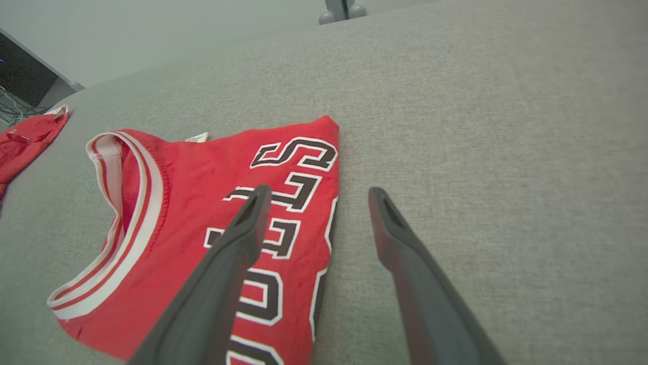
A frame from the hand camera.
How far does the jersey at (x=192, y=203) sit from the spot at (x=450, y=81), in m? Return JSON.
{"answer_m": 0.226}

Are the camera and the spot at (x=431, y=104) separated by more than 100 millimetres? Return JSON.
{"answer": true}

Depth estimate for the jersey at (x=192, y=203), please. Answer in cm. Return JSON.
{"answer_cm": 18.2}

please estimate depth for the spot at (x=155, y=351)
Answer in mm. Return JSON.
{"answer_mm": 51}

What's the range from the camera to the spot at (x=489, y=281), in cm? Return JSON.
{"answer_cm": 13.2}

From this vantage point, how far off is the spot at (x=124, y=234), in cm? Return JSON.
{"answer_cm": 18.6}

